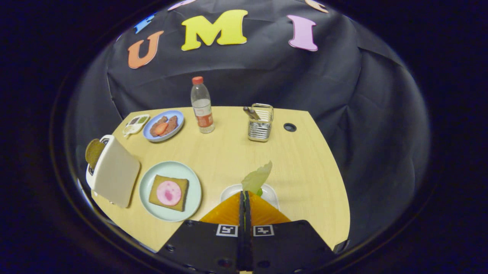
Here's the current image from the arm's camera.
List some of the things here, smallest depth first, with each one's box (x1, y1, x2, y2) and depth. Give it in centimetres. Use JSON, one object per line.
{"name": "pink ham slice", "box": [156, 181, 181, 206], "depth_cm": 23.4}
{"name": "white plate", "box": [220, 183, 279, 210], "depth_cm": 27.4}
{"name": "light green plate", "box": [139, 161, 202, 222], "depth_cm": 30.6}
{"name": "clear plastic bottle", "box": [191, 76, 215, 133], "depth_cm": 33.1}
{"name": "metal wire basket", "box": [248, 103, 273, 142], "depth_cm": 41.4}
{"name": "brown meat piece", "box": [161, 116, 178, 136], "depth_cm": 46.1}
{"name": "blue plate", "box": [143, 110, 184, 142], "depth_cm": 50.1}

